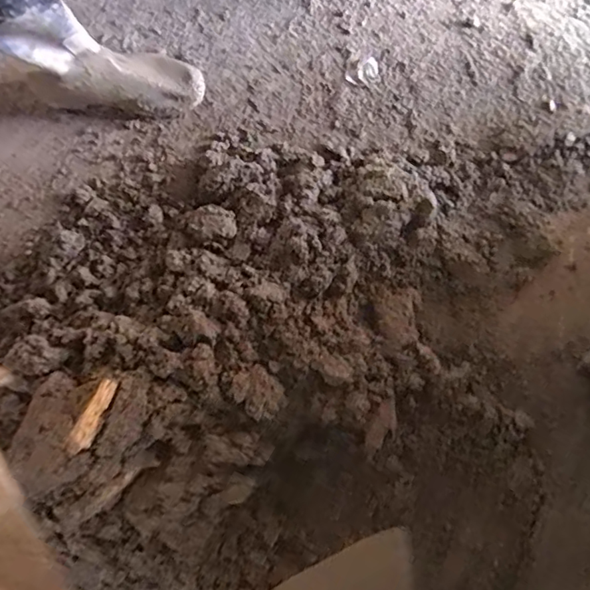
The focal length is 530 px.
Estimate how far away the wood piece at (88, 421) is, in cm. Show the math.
Opposite edges: (112, 378), (71, 456)
Real span: about 9.7 cm
Span in the image = sqrt((112 - 71)^2 + (456 - 378)^2) = 88 px
Depth = focal length * real span / span in the image = 530 * 9.7 / 88 = 58.4 cm
